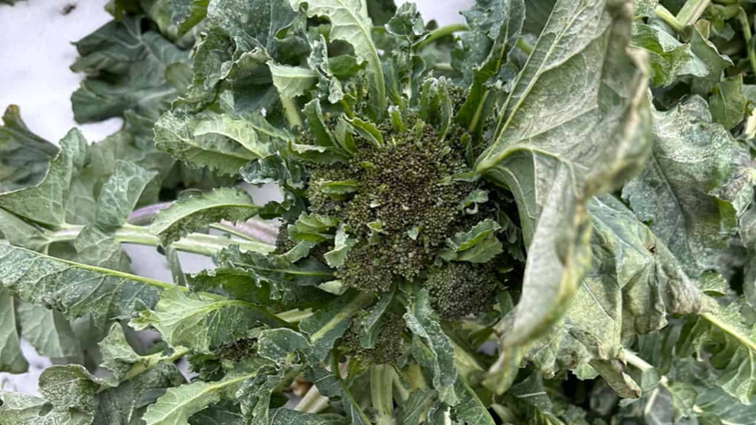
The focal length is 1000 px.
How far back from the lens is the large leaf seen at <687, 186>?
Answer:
The depth of the large leaf seen at <687, 186> is 22.7 inches.
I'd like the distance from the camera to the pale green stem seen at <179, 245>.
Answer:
The pale green stem seen at <179, 245> sits 27.2 inches from the camera.
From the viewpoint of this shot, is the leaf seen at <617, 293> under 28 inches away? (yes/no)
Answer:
Yes
